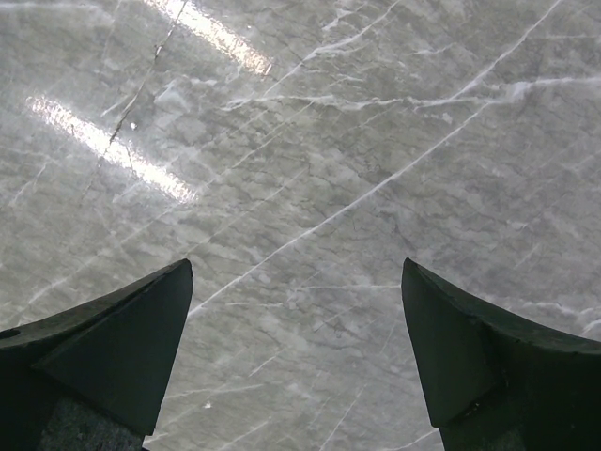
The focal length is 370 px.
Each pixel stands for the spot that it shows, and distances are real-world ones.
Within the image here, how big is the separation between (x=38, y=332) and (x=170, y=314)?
0.165 feet

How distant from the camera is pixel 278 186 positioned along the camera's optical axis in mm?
281

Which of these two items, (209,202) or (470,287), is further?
(470,287)

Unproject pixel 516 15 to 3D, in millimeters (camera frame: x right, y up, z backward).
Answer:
(147, 146, -256)

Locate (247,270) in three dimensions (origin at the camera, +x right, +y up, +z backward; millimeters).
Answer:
(-48, -37, -298)

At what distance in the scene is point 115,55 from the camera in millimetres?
255

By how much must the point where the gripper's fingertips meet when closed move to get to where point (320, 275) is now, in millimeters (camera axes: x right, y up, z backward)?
(16, -24, -152)

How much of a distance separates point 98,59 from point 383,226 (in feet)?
0.79

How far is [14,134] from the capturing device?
266 millimetres

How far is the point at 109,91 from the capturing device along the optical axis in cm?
26.0

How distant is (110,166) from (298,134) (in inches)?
5.59

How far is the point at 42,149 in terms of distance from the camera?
0.27 m

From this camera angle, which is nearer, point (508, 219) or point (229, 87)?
point (229, 87)

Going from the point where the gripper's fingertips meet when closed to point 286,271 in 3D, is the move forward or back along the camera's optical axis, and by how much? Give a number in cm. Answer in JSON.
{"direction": "forward", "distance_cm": 15.0}

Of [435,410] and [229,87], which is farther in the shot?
[229,87]

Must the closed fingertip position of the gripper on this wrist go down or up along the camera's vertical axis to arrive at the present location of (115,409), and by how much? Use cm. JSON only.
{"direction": "down", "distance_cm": 2.8}

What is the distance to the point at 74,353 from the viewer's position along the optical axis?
7.6 centimetres

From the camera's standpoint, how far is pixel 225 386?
325 mm

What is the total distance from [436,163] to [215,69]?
0.578 ft

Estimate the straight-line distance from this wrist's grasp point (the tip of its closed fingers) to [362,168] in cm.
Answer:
15.1

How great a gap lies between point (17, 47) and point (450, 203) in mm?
331

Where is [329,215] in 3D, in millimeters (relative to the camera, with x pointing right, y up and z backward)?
(17, 6, -288)

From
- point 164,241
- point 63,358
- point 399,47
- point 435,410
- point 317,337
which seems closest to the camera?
point 63,358

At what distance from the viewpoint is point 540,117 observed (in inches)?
10.81

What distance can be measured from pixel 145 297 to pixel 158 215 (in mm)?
191

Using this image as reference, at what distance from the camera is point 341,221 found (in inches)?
11.41

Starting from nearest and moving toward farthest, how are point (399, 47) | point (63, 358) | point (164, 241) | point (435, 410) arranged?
point (63, 358)
point (435, 410)
point (399, 47)
point (164, 241)
